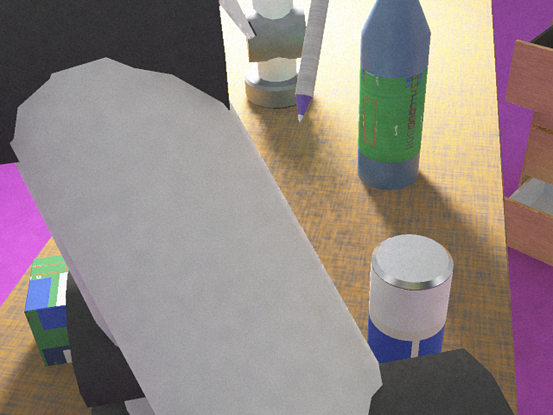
Comparing the surface at 519,266 with the surface at 378,258, the object at greater depth is the surface at 519,266.
By my estimate, the can located at 408,297 is 54.2 centimeters from the camera.
The z-distance from the camera to the surface at 392,137 is 79.0 centimeters.
Measured in 3D, the distance from the surface at 242,89 to the can located at 408,297 is 59.7 centimeters.
The surface at 242,89 and the surface at 115,121 differ in depth, and the closer of them is the surface at 115,121.
